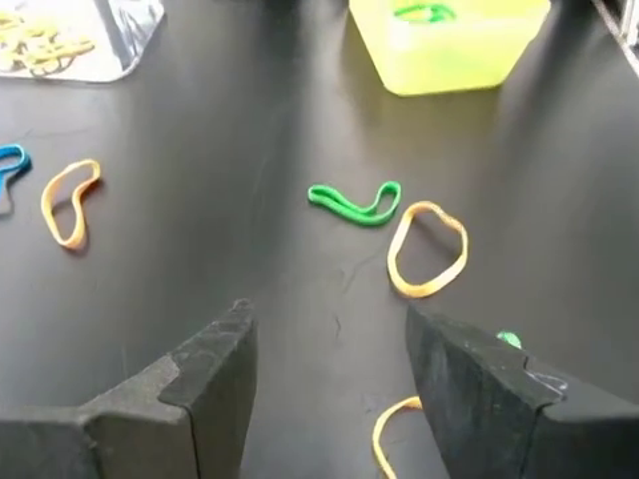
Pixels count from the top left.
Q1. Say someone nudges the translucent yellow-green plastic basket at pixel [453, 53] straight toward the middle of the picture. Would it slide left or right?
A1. left

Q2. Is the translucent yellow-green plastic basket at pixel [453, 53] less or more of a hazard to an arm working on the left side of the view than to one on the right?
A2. less

